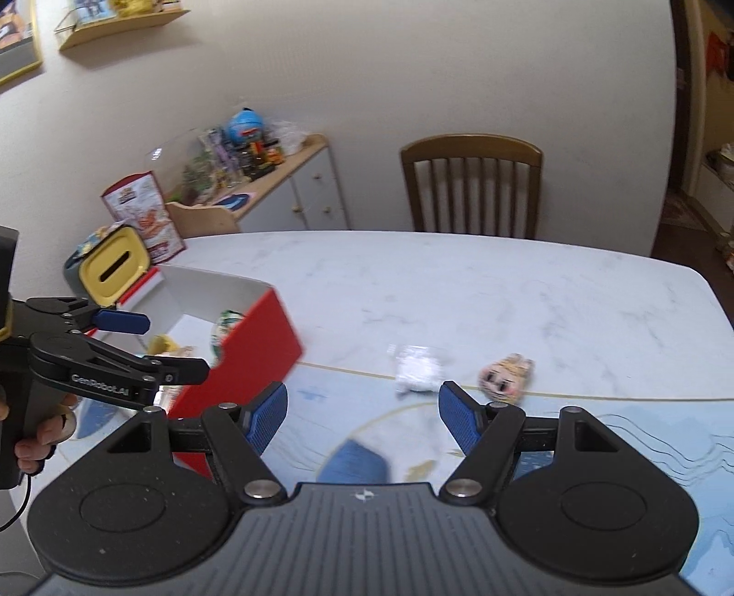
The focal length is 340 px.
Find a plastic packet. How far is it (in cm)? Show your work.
Pixel: (419, 369)
Opposite edges: (396, 369), (442, 366)
Size in the image = √((442 − 396)² + (369 − 366)²) = 46 px
True size ≈ 5.0 cm
Depth = focal length × true size / size in the image = 340 × 5.0 / 46 = 37.0 cm
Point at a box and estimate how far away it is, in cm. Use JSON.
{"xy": [182, 300], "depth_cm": 52.0}
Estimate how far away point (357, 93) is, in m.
1.005
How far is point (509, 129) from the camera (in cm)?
93.6
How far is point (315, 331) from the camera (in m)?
0.459
